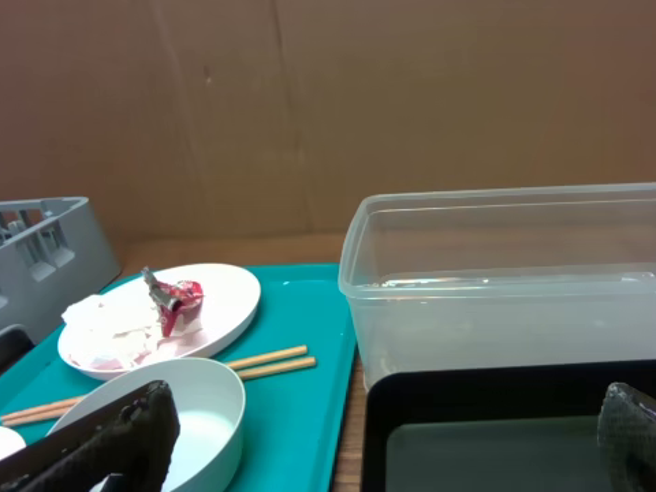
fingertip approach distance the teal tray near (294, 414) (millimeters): 176
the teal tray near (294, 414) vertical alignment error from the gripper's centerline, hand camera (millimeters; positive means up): -183
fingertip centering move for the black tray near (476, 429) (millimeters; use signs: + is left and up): -62, -174
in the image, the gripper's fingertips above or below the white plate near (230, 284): below
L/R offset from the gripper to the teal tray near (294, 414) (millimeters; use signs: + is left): 69
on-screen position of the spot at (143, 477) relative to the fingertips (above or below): below
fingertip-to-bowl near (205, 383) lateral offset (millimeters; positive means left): 135
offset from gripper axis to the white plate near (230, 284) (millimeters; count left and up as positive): 171, -169
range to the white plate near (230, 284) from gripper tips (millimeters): 422
